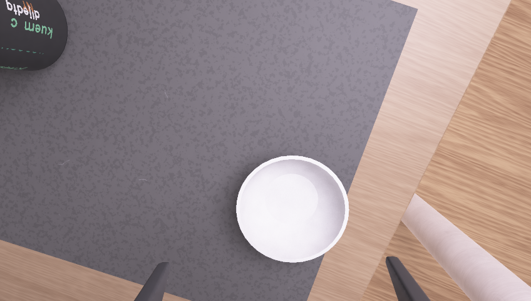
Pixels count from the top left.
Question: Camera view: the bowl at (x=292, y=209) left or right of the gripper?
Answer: right

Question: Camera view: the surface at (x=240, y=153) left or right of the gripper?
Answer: left

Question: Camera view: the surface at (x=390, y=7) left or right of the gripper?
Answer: right

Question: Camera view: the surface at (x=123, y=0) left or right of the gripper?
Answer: left

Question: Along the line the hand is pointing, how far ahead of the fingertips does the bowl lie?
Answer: about 13.4 cm

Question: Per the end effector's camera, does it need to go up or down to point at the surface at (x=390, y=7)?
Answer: up

